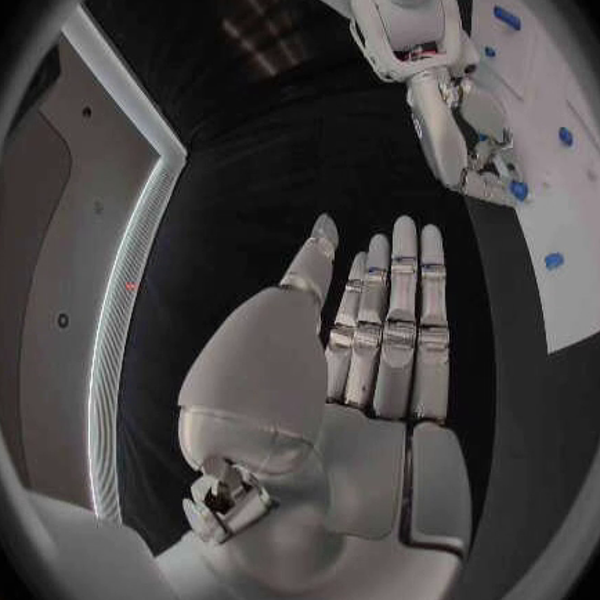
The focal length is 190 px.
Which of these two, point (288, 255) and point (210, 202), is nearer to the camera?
point (288, 255)

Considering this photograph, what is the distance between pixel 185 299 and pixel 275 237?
535 millimetres

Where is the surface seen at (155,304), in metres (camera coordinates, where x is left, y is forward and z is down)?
(0.873, 0.934, 0.029)

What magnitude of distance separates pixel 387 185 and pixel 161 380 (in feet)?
4.350

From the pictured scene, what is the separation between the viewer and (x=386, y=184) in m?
0.704

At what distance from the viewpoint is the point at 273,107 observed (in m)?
1.154

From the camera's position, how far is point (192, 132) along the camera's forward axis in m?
1.235

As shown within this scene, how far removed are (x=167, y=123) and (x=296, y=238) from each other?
1.551 metres

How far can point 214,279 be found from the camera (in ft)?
2.744

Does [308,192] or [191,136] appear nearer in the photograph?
[308,192]

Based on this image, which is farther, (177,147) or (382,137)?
(177,147)

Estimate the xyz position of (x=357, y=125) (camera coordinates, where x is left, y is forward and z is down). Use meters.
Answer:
(-0.325, 0.856, -0.804)

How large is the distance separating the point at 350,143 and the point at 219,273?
2.824ft

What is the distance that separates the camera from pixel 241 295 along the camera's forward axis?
0.768 meters

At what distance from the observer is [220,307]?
786 mm

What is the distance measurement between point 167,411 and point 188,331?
34.5 centimetres

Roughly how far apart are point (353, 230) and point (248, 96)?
1264mm

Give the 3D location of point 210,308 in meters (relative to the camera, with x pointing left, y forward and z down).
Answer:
(0.408, 0.800, 0.035)

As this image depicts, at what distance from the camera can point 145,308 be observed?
95.9cm

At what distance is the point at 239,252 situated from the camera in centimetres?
83.5

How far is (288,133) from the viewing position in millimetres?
1001
